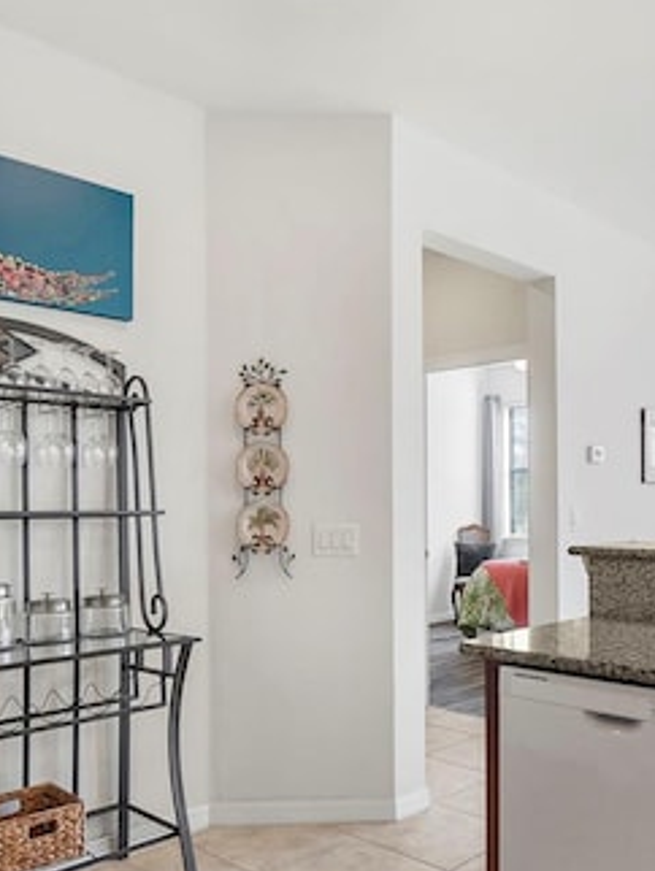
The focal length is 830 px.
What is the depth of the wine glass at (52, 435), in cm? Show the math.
Edges: (50, 405), (54, 464)
Physical size ≈ 18.9 cm
Size in the image = sqrt((54 - 50)^2 + (464 - 405)^2) = 59 px
Distance from the camera = focal length * physical size / size in the image = 830 * 18.9 / 59 = 265.9 cm
